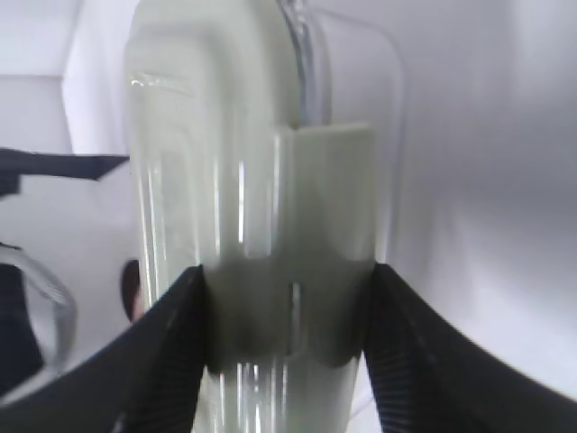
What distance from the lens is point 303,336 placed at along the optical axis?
0.095m

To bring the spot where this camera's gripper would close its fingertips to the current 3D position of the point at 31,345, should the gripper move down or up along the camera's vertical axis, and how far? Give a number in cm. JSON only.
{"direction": "down", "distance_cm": 7.4}

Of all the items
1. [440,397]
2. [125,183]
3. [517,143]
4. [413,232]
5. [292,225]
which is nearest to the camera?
[440,397]

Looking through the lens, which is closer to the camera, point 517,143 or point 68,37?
point 517,143

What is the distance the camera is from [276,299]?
9.4 centimetres

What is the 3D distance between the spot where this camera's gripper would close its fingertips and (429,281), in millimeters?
58

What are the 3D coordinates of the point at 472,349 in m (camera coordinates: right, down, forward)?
(0.032, 0.026, 0.078)

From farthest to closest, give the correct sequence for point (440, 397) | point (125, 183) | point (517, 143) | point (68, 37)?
point (68, 37) > point (125, 183) > point (517, 143) > point (440, 397)

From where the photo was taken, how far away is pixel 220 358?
107 millimetres

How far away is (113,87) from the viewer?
514mm

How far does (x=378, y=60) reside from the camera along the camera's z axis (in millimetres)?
159

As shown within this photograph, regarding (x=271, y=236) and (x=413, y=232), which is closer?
(x=271, y=236)

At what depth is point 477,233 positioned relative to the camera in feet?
0.438

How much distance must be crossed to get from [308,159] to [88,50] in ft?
2.036

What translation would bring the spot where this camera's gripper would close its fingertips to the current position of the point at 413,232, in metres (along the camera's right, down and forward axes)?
(0.044, -0.014, 0.034)

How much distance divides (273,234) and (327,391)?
0.128ft

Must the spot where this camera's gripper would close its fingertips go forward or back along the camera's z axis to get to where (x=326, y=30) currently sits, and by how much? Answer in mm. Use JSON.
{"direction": "forward", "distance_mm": 60}

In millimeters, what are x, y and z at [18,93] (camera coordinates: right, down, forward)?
(-510, -199, 836)

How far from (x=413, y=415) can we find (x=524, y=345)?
67mm

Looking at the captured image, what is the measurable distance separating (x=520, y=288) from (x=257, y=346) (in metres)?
0.076

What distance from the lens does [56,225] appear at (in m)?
0.333

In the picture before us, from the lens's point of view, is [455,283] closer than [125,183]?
Yes

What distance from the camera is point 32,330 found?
1.003 feet

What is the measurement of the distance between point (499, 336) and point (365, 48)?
0.107m

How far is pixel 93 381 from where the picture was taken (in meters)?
0.068

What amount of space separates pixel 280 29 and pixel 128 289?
0.308 m

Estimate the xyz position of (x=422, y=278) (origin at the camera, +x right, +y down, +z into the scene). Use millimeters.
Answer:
(46, 27, 155)
